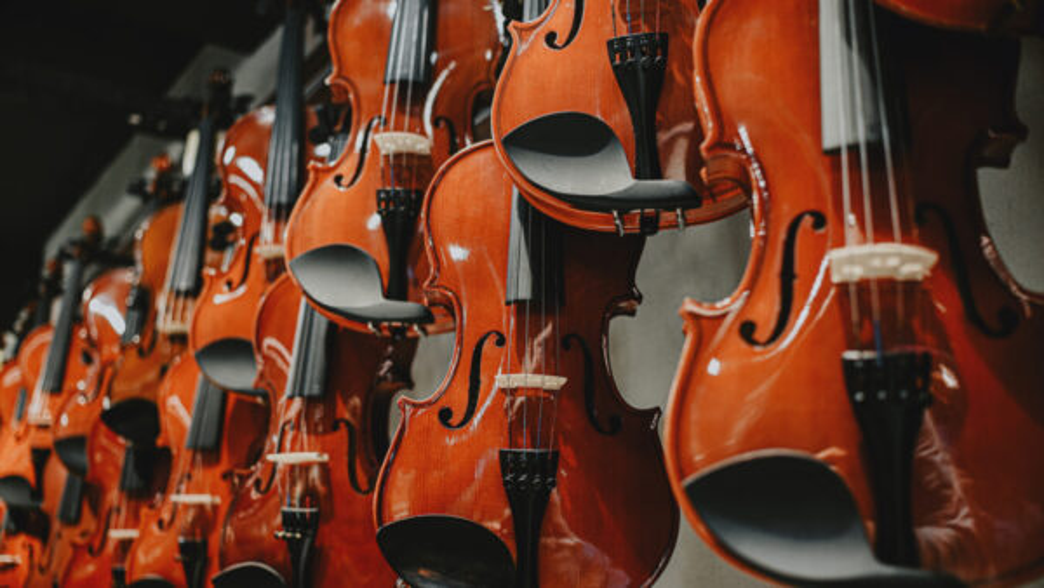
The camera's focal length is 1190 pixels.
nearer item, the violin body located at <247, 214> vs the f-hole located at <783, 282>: The f-hole.
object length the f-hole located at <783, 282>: 8 cm.
